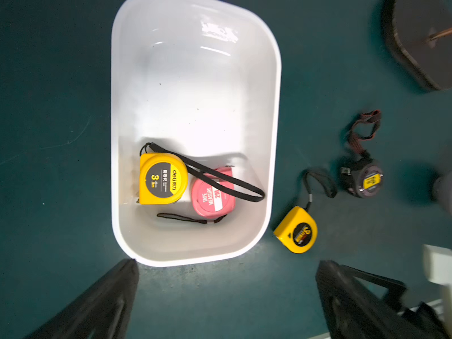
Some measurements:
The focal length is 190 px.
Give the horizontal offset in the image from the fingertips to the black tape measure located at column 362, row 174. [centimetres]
21.2 cm right
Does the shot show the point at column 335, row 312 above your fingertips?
no
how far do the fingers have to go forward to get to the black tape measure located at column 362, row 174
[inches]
roughly 7.8 in
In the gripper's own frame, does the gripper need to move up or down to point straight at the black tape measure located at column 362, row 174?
down
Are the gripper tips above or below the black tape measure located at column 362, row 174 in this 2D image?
below
